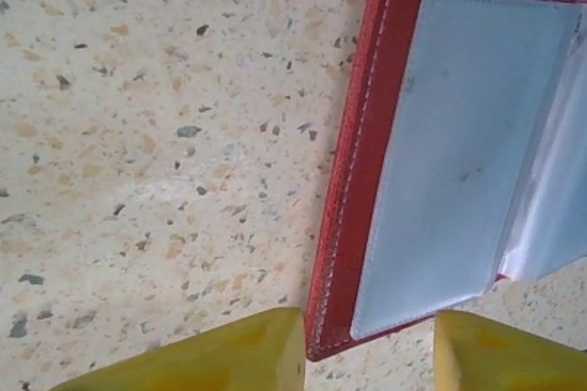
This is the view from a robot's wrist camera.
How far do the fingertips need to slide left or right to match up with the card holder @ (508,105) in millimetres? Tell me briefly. Estimate: 37 mm right.
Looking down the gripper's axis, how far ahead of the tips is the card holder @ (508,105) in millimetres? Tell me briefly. About 73 mm, forward only.
